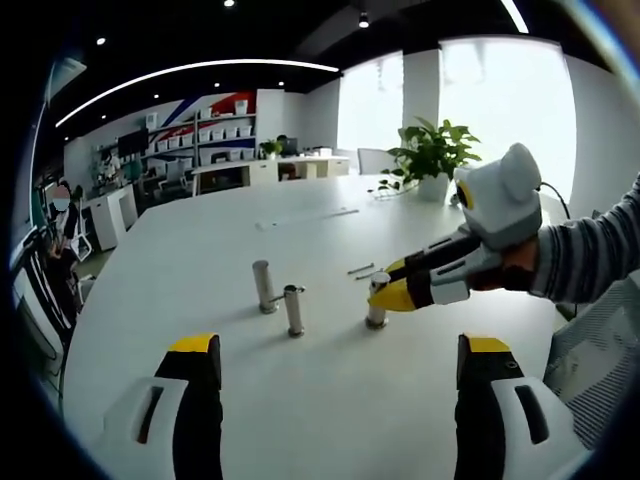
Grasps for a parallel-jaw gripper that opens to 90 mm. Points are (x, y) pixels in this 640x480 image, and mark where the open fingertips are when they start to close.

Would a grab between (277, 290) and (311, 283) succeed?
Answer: No

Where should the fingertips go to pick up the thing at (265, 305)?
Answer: [[247, 289], [280, 283]]

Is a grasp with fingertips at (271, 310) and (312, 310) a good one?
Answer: Yes

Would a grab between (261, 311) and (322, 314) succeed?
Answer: Yes

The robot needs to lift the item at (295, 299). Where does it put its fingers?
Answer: [[267, 313], [316, 311]]

